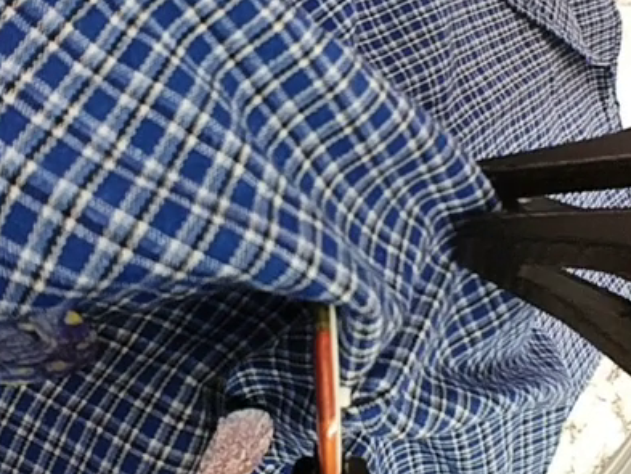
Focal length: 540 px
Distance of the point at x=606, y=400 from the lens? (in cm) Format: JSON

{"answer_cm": 30}

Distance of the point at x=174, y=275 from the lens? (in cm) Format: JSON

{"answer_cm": 7}

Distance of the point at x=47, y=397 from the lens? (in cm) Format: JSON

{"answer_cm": 11}

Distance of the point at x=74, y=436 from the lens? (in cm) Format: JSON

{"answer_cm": 11}

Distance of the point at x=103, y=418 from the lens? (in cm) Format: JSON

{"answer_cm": 11}

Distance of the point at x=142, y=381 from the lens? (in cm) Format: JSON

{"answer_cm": 11}

